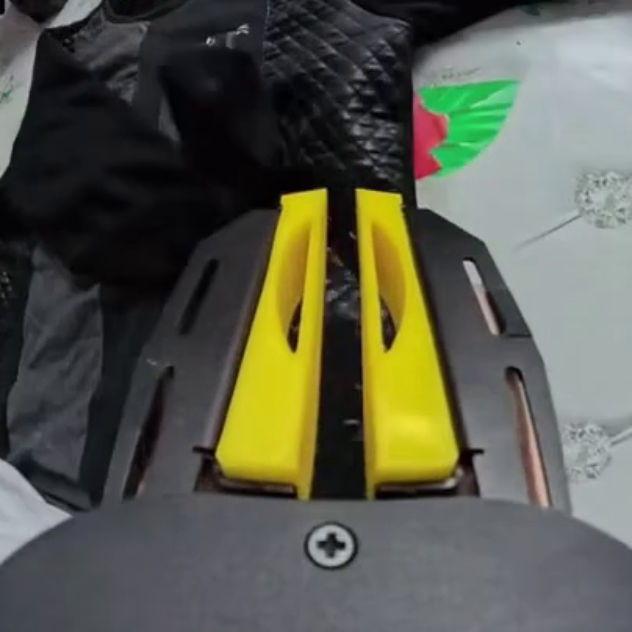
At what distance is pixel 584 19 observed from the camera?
9.80 inches

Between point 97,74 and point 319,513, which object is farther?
point 97,74

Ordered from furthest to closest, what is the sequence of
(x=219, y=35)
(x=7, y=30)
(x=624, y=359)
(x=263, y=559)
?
(x=7, y=30) > (x=219, y=35) > (x=624, y=359) > (x=263, y=559)

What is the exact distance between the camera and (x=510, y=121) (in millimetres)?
278

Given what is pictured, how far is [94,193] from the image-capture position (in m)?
0.414

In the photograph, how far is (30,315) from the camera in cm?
48.4

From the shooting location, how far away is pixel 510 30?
0.277 meters

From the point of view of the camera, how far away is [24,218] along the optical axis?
1.636ft

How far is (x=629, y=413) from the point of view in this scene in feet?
0.795

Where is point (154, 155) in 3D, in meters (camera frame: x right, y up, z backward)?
(-0.161, 0.151, -0.391)

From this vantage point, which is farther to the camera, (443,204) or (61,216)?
(61,216)

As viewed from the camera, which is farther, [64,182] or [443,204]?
[64,182]

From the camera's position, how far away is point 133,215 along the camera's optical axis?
0.391 meters

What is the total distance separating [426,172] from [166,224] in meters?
0.234

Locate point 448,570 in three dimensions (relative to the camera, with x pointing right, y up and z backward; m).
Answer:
(0.016, -0.032, -0.050)

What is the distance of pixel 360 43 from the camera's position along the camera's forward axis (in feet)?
0.983

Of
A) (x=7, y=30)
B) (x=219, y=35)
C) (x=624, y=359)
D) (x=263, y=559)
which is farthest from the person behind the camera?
(x=7, y=30)

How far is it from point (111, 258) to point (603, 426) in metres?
0.436

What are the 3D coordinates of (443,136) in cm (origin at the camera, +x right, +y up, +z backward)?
(9.7, 13.1, -30.1)

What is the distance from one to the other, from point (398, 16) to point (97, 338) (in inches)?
16.40

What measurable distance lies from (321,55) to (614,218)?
0.860 ft

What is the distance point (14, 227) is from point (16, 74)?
0.423 meters

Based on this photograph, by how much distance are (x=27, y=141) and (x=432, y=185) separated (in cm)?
56.3
